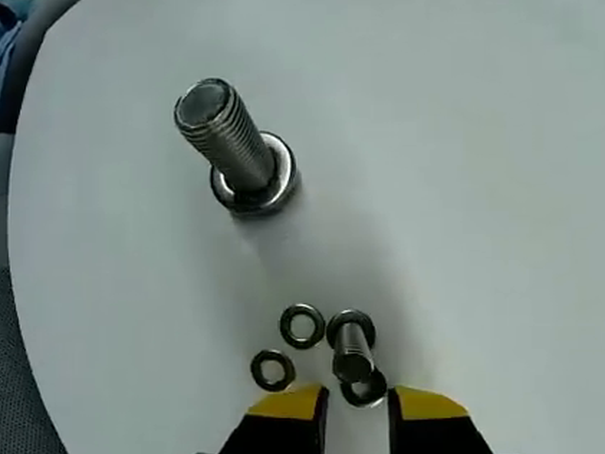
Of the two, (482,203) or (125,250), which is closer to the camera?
(482,203)

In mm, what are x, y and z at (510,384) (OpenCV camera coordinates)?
(95, 73, 102)

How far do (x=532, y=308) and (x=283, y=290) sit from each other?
117 millimetres

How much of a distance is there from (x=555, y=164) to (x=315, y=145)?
0.131 metres

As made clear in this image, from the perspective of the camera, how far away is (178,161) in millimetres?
148

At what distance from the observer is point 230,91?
73mm

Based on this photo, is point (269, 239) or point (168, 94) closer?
point (269, 239)

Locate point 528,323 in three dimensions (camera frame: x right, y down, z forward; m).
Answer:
(0.104, 0.044, 0.107)

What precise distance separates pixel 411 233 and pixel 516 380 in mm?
89

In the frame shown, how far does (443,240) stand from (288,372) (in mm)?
89

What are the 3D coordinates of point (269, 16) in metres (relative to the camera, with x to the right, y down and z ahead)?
(-0.027, -0.139, 0.165)

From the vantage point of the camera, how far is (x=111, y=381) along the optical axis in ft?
0.426

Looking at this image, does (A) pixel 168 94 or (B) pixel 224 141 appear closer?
(B) pixel 224 141

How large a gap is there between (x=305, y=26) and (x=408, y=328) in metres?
0.178

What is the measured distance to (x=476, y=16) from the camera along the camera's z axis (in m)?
0.148

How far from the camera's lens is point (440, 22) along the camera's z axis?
0.487 ft

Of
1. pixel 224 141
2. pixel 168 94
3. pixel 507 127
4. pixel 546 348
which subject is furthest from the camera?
pixel 168 94

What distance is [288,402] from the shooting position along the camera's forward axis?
0.091m

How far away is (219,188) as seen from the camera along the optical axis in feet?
0.402

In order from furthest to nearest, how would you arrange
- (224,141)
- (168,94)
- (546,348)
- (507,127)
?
1. (168,94)
2. (507,127)
3. (546,348)
4. (224,141)

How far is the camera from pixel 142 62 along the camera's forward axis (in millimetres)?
173

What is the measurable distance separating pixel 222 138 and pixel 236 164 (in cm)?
1.7

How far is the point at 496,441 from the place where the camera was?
9.7cm
